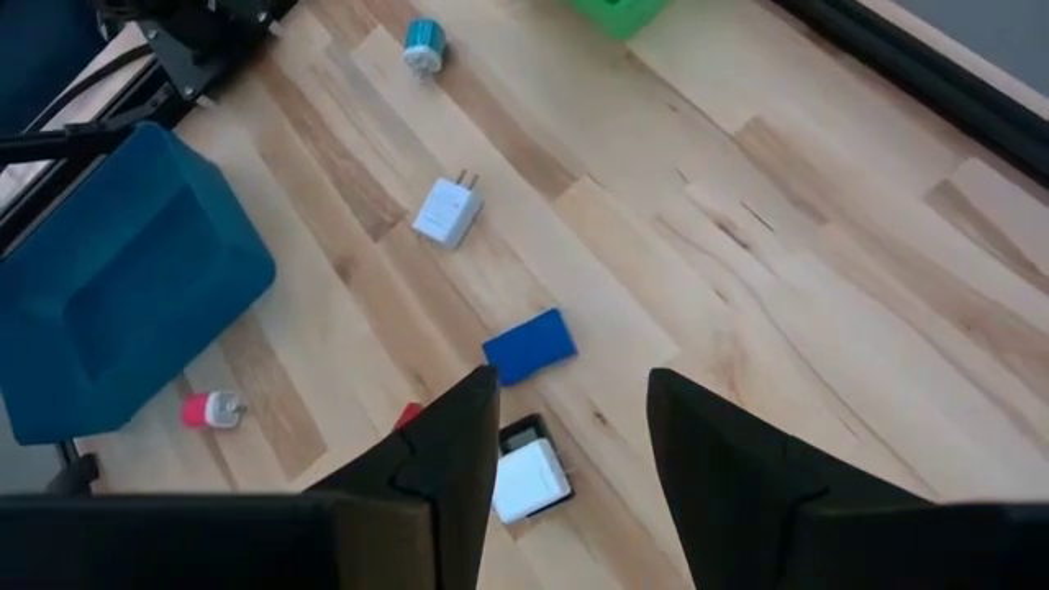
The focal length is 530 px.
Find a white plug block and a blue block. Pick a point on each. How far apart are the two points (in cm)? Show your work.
White plug block: pixel (533, 485), depth: about 33.7 cm
Blue block: pixel (533, 344), depth: about 38.2 cm
Difference in the image plane: about 8.6 cm
Depth difference = 38.2 - 33.7 = 4.5 cm
Total distance = sqrt(difference in the image plane^2 + depth difference^2) = sqrt(8.6^2 + 4.5^2) = 9.7 cm
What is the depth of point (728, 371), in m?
0.355
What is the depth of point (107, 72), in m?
0.623
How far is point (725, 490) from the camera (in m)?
0.073
